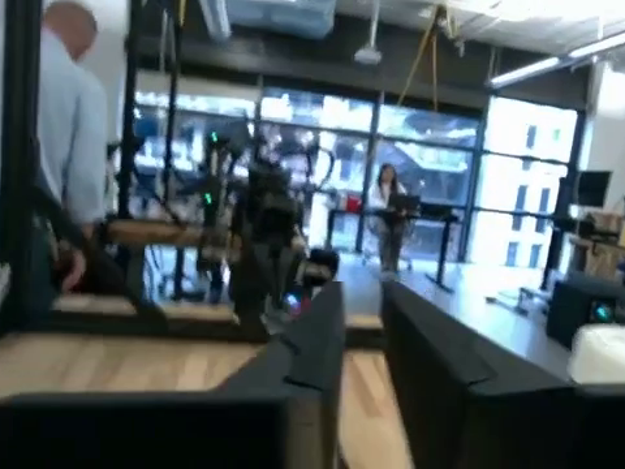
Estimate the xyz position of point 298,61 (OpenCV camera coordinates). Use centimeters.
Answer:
(-14.0, -182.3, 448.1)

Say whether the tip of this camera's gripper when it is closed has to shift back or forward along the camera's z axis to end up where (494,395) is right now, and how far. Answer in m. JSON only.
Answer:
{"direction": "back", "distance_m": 0.055}

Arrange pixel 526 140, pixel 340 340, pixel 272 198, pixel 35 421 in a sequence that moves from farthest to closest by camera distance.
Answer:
pixel 526 140 → pixel 272 198 → pixel 340 340 → pixel 35 421

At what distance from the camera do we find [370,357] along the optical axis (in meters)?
0.717

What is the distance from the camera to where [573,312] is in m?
2.958

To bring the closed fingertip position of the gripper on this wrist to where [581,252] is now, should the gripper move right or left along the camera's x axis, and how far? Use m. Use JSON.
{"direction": "right", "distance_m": 2.264}

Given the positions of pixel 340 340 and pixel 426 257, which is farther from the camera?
pixel 426 257

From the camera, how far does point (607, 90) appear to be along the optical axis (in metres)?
4.626

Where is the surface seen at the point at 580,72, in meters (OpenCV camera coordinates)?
(3.077, -1.864, 4.705)

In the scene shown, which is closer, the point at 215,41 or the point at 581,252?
the point at 581,252

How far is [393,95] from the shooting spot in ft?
15.172

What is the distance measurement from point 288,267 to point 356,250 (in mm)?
4122

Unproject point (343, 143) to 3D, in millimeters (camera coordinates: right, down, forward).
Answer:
(342, -1001, 4688)

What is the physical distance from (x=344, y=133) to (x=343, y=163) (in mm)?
327

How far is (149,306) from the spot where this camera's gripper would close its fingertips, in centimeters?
65.1

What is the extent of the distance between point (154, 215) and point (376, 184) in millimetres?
3129

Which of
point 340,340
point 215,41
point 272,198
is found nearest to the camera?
point 340,340

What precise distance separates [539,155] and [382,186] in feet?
6.542

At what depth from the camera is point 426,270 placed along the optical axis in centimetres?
470.1

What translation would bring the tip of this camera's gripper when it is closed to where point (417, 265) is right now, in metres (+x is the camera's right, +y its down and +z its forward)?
(1.155, 0.320, 4.593)

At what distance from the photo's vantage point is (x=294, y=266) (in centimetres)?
55.6

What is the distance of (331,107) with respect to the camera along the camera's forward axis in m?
4.615

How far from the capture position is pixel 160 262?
3.013 m

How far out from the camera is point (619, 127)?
4624mm

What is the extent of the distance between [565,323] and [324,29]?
3341 mm

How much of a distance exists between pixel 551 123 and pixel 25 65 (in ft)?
17.606

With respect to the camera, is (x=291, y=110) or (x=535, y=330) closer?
(x=535, y=330)
